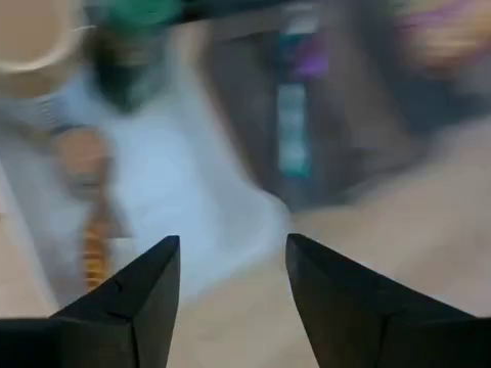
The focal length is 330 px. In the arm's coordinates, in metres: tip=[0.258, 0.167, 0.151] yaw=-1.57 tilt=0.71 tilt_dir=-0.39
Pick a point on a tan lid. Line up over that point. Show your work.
Tan lid: pixel (13, 30)
Where the gripper would land: (151, 269)
Error right in the image ≈ -0.087 m
Error up in the image ≈ 0.098 m
Image right, in the arm's axes = (cos(yaw), sin(yaw)) = (cos(-1.57), sin(-1.57)) = (0.001, -1.000)
Image up, in the arm's axes = (-sin(yaw), cos(yaw)) = (1.000, 0.001)
Move = error right × image right + error up × image up = -0.087 × (0.001, -1.000) + 0.098 × (1.000, 0.001) = (0.098, 0.087) m
New position = tip + move = (0.258, 0.167) + (0.098, 0.087) = (0.356, 0.254) m
Length of the move = √(0.098² + 0.087²) = 0.131 m
Lined up to begin with (within 0.02 m)? 0.131 ≥ 0.02, so no
